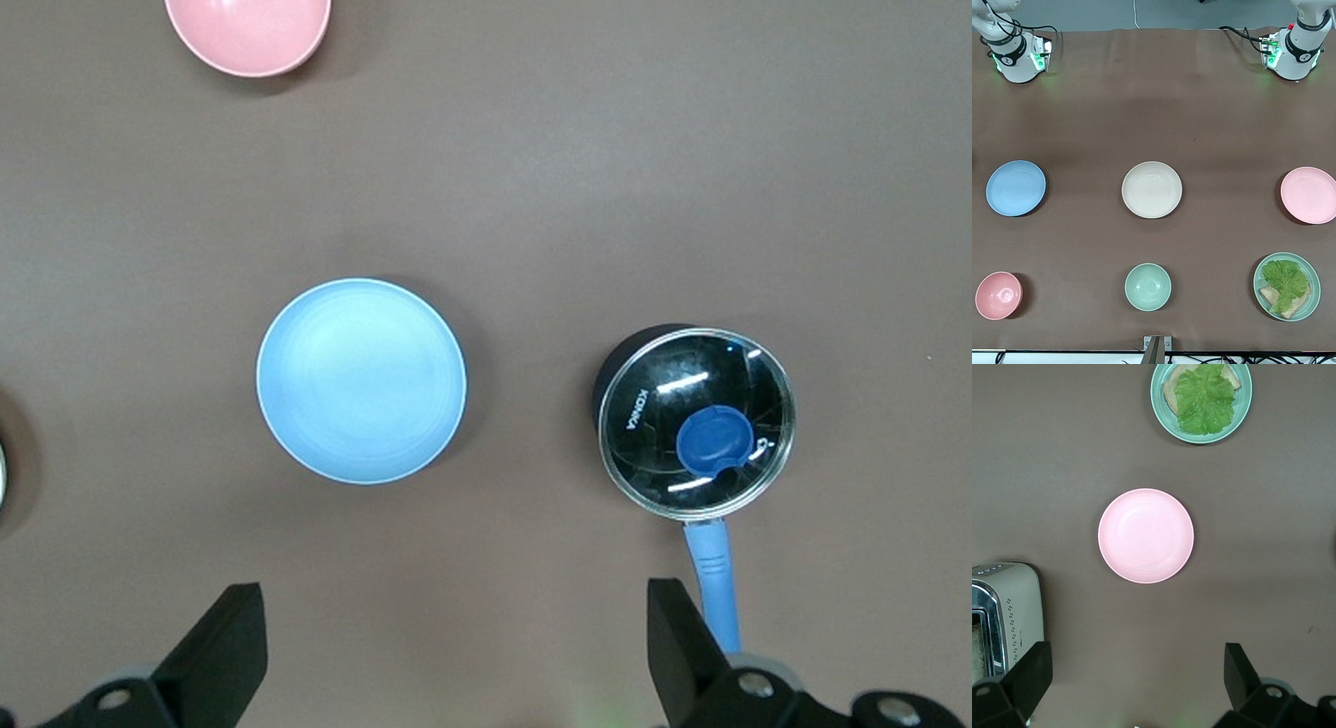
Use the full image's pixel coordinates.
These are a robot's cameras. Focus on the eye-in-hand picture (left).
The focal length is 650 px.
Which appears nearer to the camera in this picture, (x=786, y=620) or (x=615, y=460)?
(x=615, y=460)

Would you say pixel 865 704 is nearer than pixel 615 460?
Yes

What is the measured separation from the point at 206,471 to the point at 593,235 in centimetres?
45.0

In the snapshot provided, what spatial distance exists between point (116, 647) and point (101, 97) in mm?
556

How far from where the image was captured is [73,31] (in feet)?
1.927

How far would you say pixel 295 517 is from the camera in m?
0.668

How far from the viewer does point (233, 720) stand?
13.5cm

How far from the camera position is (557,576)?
26.49 inches

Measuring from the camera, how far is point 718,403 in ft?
1.757

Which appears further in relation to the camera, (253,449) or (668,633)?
(253,449)

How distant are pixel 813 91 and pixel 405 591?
2.056 feet

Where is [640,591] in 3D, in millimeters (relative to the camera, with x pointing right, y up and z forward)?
(161, -236, 673)

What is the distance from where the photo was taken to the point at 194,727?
117 mm

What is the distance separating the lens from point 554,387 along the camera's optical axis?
64.0cm

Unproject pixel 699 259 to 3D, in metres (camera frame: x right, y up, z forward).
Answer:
(0.203, 0.100, 0.612)

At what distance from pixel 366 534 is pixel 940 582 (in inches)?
23.58

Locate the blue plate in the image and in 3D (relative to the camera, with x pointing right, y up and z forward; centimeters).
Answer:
(363, 382), at (-12.0, -1.9, 64.2)

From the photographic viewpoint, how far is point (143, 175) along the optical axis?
1.999ft
